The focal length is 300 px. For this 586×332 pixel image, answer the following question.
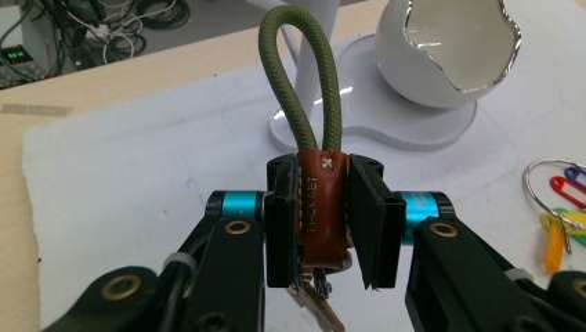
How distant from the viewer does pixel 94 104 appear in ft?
1.081

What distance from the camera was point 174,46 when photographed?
1244 millimetres

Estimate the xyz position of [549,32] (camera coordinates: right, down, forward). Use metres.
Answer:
(0.382, -0.199, 0.445)

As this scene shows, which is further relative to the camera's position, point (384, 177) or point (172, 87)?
point (172, 87)

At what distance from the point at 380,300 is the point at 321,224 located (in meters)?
0.190

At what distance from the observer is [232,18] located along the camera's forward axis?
4.457ft

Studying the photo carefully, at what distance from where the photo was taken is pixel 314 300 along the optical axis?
98mm

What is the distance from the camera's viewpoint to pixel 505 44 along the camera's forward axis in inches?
11.70

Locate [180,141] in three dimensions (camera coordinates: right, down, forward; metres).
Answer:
(-0.112, -0.024, 0.297)

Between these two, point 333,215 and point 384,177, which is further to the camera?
point 384,177

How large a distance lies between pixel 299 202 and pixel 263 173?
0.661 ft

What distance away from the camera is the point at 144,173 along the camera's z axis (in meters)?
0.277

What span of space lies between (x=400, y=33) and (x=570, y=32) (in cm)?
37.8

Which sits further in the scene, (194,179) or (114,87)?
(114,87)

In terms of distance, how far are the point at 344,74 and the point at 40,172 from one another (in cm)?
31.7

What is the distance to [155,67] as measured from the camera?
36.1 centimetres

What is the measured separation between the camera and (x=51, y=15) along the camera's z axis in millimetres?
1121

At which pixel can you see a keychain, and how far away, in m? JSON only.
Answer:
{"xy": [319, 201], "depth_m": 0.097}
